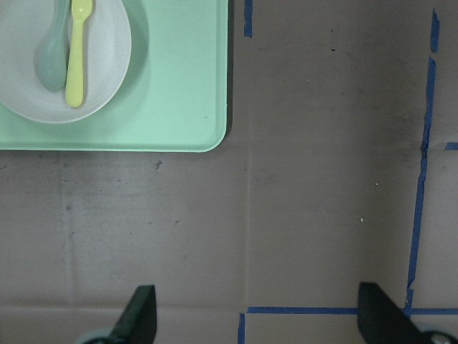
Operator: Are my fingertips within 60 cm of the plate near x=26, y=19? Return a boolean.
Robot: true
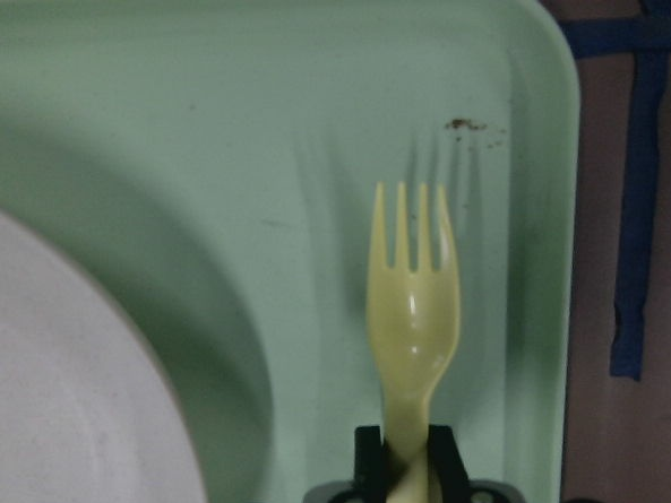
Operator: Are my fingertips within 18 cm of the plate near x=99, y=468? Return a boolean.
Robot: true
